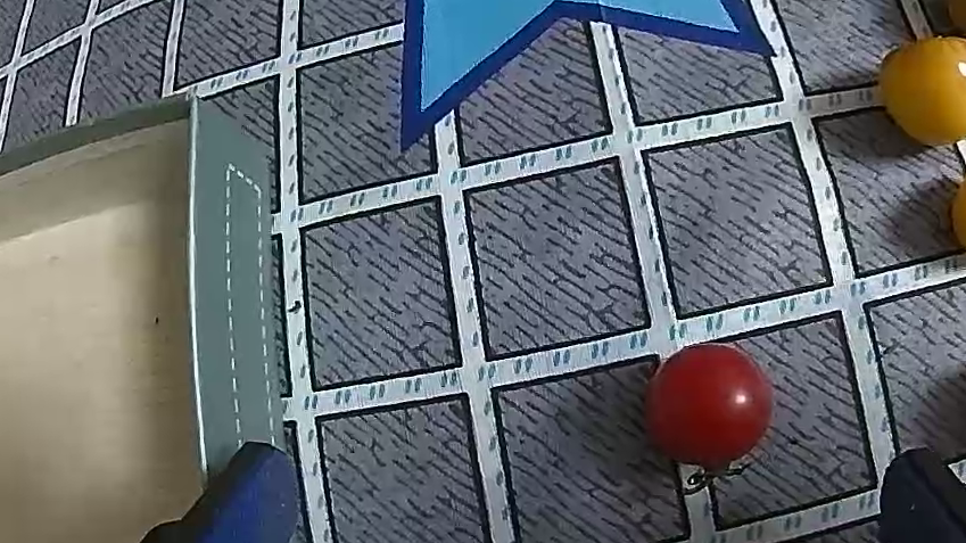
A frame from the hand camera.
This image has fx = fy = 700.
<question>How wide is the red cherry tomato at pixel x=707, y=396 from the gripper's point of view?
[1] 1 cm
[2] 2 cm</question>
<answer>2</answer>
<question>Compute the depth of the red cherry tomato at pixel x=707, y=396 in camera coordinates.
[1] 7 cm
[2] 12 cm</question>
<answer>2</answer>
